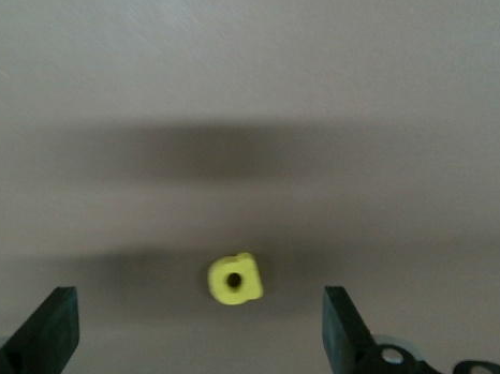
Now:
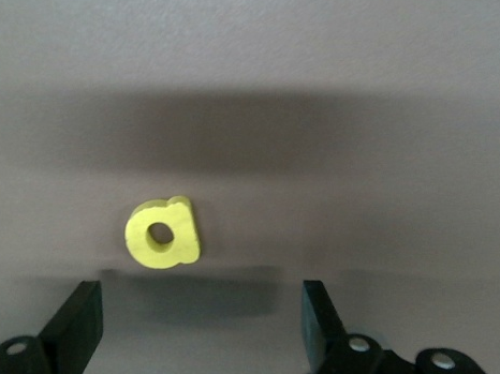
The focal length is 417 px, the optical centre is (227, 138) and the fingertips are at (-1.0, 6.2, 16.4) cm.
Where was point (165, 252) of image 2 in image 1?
[237, 293]
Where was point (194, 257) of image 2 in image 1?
[259, 294]
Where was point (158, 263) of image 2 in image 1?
[232, 300]
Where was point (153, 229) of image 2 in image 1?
[230, 278]
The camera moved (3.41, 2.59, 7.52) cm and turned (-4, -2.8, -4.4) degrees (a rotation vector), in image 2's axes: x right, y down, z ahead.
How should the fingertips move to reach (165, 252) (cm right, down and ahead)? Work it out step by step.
Same point in image 1: (237, 293)
Lens distortion: small
Corrected for the turn = (237, 293) rotated by (4, 2.8, 4.4) degrees = (246, 262)
Parallax in x = 246 - 165 = 81 px
Pixels from centre = 246 - 227 = 19 px
Depth = (focal length * move right - pixels from centre * move ahead) / parallax = (417 * 3.41 - 19 * 7.52) / 81 = (1421.97 - 142.88) / 81 = 1279.09 / 81 = 15.8 cm
Right of the camera = (x - centre x) * depth / focal length = (165 - 227) * 15.8 / 417 = -2.3 cm
Down from the camera = (y - centre y) * depth / focal length = (252 - 138) * 15.8 / 417 = 4.3 cm
Offset = (right, down, depth) - fingertips = (-2.3, 4.3, 15.8) - (-1.0, 6.2, 16.4) = (-1.3, -1.9, -0.6) cm
Is that point where the fingertips would close? no
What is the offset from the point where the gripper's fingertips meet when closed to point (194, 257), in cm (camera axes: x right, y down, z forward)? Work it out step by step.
Same point in image 1: (259, 294)
Lens distortion: small
Corrected for the turn = (259, 294) rotated by (4, 2.8, 4.4) degrees = (268, 265)
Parallax in x = 268 - 194 = 74 px
Pixels from centre = 268 - 227 = 41 px
Depth = (focal length * move right - pixels from centre * move ahead) / parallax = (417 * 3.41 - 41 * 7.52) / 74 = (1421.97 - 308.32) / 74 = 1113.65 / 74 = 15.0 cm
Right of the camera = (x - centre x) * depth / focal length = (194 - 227) * 15.0 / 417 = -1.2 cm
Down from the camera = (y - centre y) * depth / focal length = (257 - 138) * 15.0 / 417 = 4.3 cm
Offset = (right, down, depth) - fingertips = (-1.2, 4.3, 15.0) - (-1.0, 6.2, 16.4) = (-0.2, -1.9, -1.4) cm
Is that point where the fingertips would close? no
